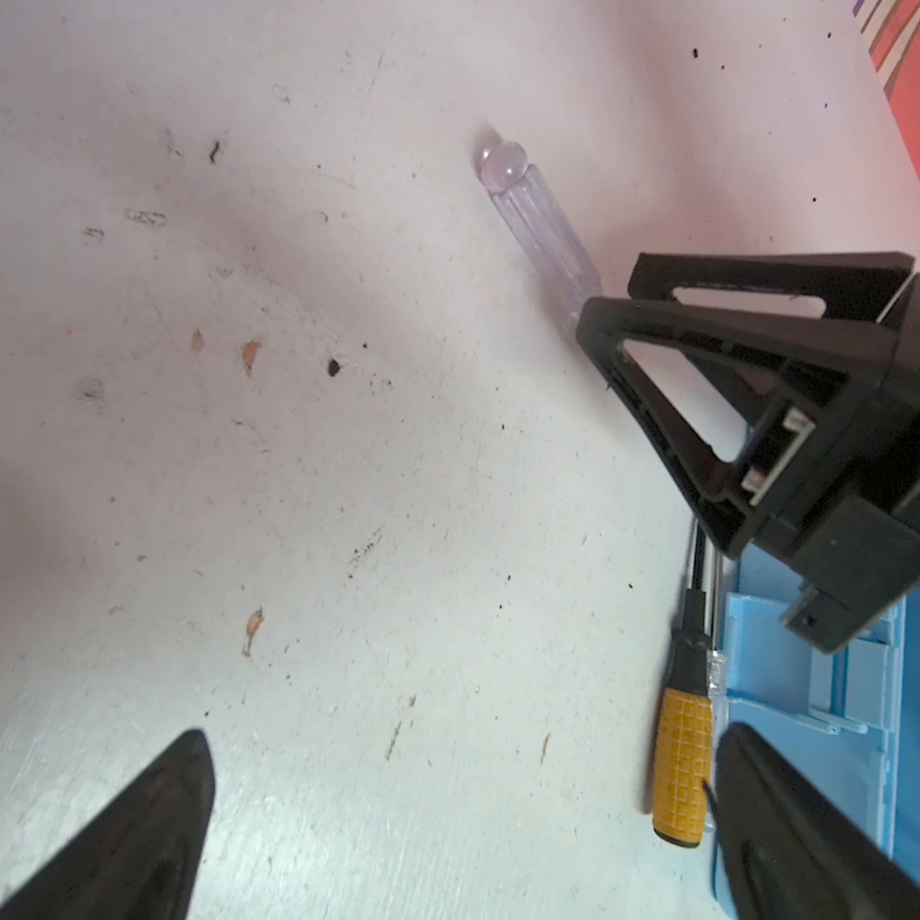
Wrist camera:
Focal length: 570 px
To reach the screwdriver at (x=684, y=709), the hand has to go right.
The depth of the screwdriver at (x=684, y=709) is 245 mm.
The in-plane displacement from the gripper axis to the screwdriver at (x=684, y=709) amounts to 98 mm to the right and 119 mm down.
